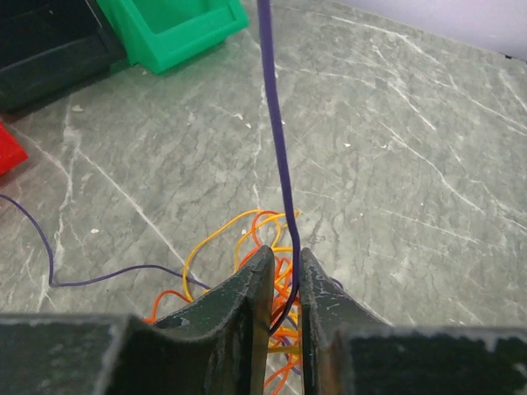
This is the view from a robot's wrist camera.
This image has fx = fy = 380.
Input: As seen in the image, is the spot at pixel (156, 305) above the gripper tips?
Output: no
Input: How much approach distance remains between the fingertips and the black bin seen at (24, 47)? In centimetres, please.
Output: around 29.3 cm
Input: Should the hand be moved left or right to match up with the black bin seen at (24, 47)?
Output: left
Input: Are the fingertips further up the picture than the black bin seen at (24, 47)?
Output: no
